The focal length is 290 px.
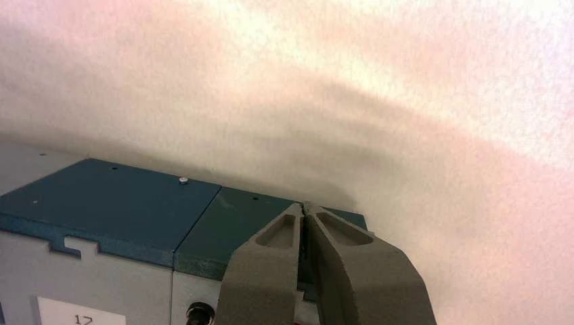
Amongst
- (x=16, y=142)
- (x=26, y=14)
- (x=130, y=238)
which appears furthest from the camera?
(x=16, y=142)

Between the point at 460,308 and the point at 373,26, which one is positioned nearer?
the point at 373,26

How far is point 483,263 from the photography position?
0.696 feet

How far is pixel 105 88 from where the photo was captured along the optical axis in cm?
19.8

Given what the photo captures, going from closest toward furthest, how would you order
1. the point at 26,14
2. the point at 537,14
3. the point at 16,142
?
the point at 537,14 < the point at 26,14 < the point at 16,142

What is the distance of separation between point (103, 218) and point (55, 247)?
0.024 meters

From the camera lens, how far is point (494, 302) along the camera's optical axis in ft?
0.729

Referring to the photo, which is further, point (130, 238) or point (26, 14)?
point (26, 14)

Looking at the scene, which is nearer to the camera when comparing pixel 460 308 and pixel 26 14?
pixel 26 14

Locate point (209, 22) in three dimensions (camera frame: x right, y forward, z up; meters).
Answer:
(-0.045, 0.177, 0.088)

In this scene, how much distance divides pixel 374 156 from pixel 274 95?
7.9 centimetres

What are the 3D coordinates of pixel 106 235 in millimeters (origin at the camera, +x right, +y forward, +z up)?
(-82, 133, -33)

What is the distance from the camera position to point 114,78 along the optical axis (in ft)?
0.641

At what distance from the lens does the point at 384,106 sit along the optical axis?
0.599 feet

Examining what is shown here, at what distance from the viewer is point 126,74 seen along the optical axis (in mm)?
194

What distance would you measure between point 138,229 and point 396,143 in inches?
6.32

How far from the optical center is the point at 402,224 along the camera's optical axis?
208 mm

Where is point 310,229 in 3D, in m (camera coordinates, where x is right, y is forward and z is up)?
(0.011, 0.118, -0.027)

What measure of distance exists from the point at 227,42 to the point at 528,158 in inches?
8.11

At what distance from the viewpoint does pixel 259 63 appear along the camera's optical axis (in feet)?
0.598

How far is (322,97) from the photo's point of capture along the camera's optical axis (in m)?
0.185

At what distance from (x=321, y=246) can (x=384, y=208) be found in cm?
12.1

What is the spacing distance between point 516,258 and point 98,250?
0.269 metres
